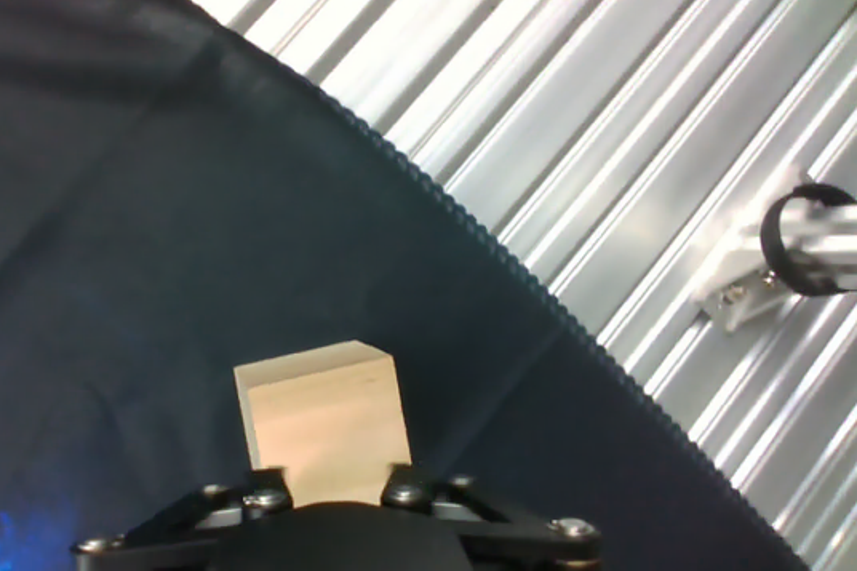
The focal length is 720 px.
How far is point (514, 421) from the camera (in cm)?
36.9
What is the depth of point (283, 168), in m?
0.335
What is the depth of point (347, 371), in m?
0.288
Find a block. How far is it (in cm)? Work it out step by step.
Position in the image: (318, 395)
Edges: (248, 443), (401, 415)
Span in the image = √((401 − 248)² + (443 − 415)²) = 156 px
Actual span ≈ 6.2 cm
Distance from the camera = focal length × actual span ÷ span in the image = 720 × 6.2 ÷ 156 = 28.6 cm
